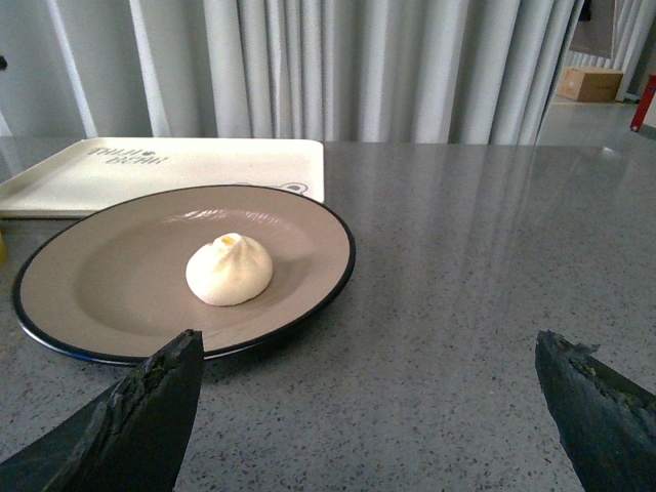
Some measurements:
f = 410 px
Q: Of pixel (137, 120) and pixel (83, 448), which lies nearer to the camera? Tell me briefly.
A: Pixel (83, 448) is closest.
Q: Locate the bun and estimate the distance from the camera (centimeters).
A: (228, 269), 26.2 centimetres
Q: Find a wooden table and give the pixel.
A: This image doesn't seem to have a wooden table in it.
